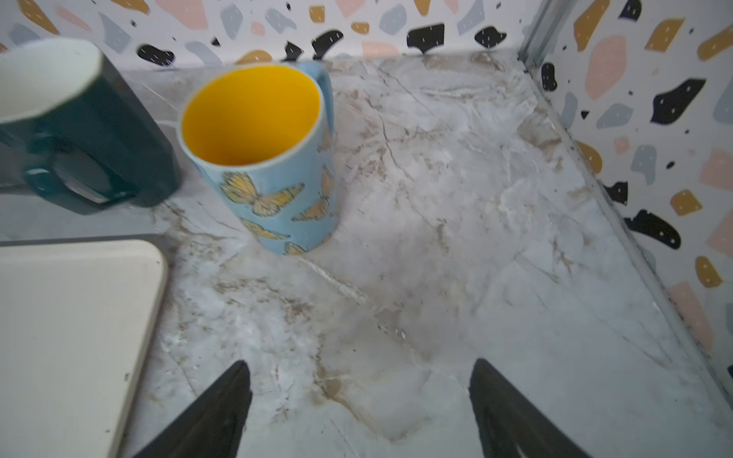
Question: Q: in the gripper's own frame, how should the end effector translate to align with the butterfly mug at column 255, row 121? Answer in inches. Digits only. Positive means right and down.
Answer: (-3.1, -2.7)

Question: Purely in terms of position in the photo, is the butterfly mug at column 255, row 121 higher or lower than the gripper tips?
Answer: higher

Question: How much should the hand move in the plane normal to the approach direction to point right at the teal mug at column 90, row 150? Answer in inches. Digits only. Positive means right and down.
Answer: (-7.7, -2.1)

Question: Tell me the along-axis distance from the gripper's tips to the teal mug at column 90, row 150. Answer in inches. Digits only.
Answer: 4.8

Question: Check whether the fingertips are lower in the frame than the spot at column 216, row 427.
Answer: no

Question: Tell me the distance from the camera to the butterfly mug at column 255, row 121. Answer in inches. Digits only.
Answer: 7.5

